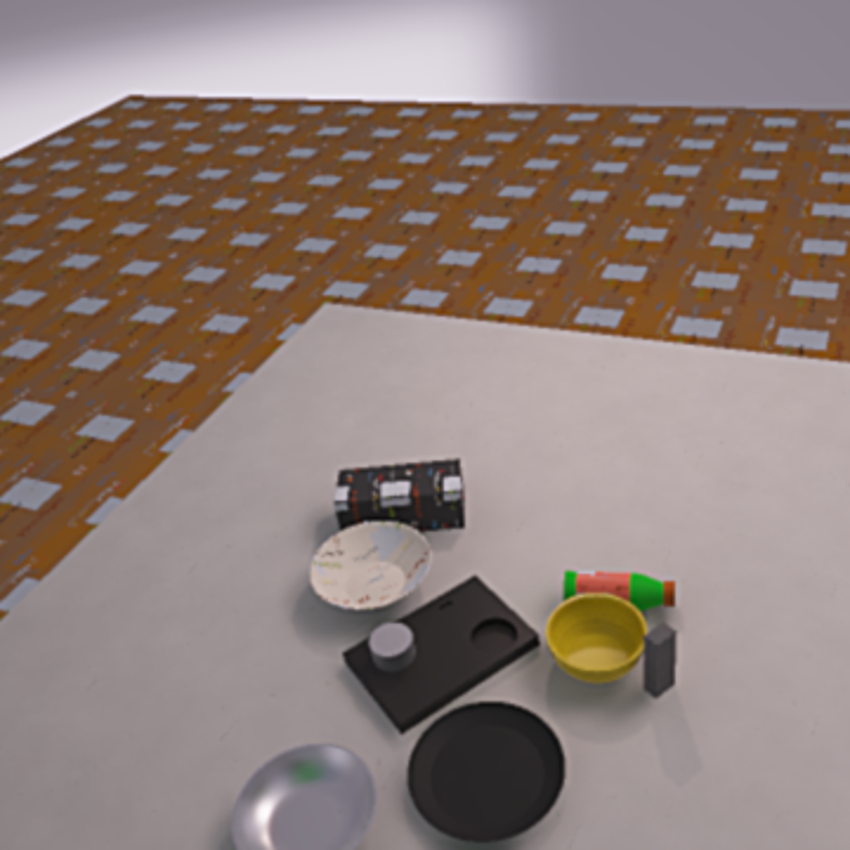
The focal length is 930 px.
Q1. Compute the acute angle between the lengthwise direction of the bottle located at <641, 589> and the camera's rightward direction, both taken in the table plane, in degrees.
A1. 11

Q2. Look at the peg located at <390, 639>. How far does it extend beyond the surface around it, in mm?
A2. 26

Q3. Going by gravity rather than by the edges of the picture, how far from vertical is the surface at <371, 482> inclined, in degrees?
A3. 90

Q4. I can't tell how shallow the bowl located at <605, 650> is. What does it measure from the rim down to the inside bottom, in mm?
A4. 42

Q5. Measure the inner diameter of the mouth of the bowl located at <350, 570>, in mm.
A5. 147

